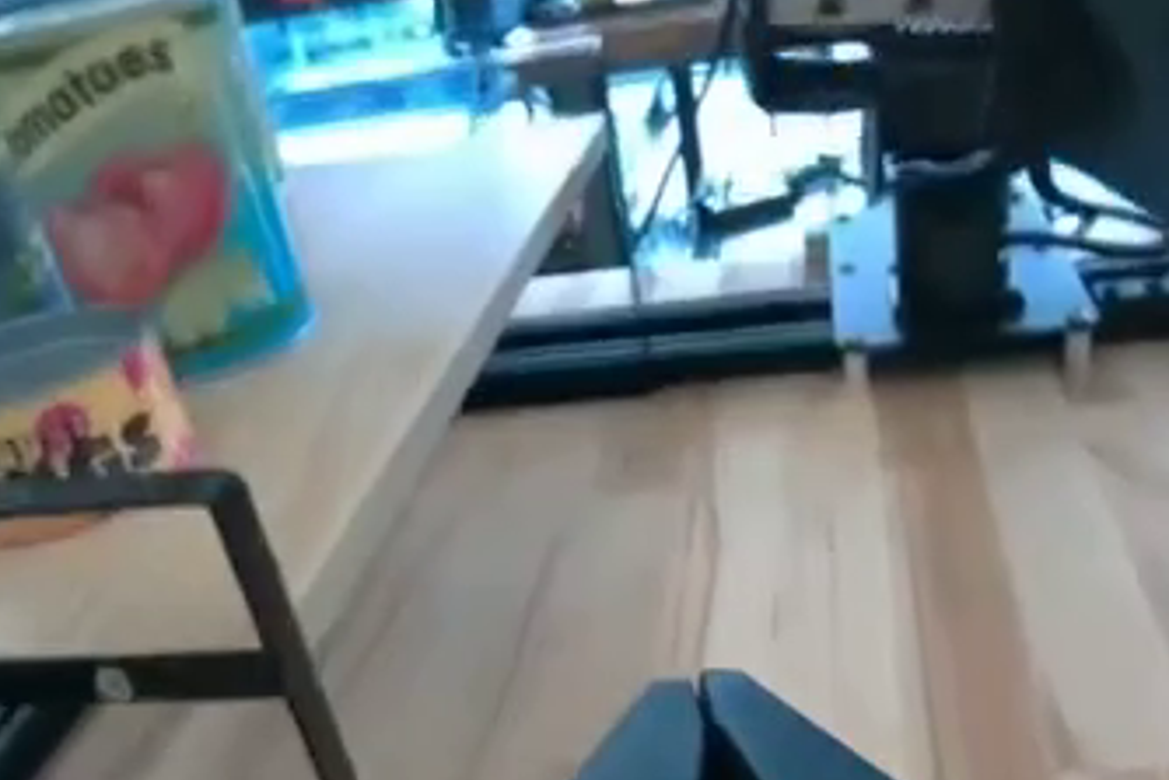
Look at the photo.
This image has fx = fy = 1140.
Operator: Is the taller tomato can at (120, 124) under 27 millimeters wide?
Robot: no
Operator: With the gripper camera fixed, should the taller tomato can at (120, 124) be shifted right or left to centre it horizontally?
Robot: right
